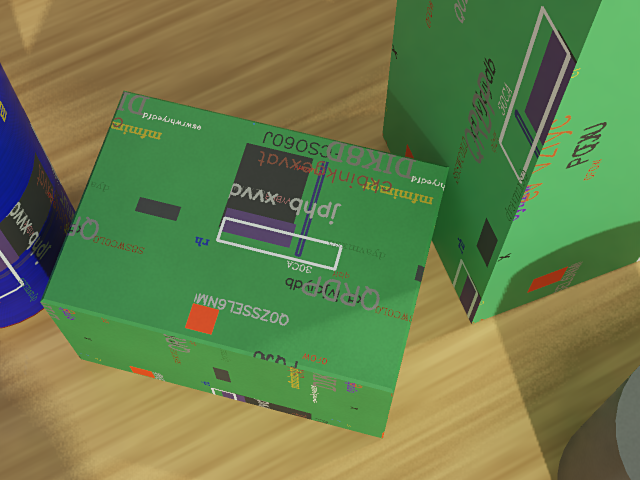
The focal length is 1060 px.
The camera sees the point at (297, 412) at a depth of 11.7 in.
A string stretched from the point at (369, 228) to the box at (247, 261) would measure 1.3 in.
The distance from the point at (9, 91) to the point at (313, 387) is 4.1 in.
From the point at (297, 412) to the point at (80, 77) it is 5.3 in.
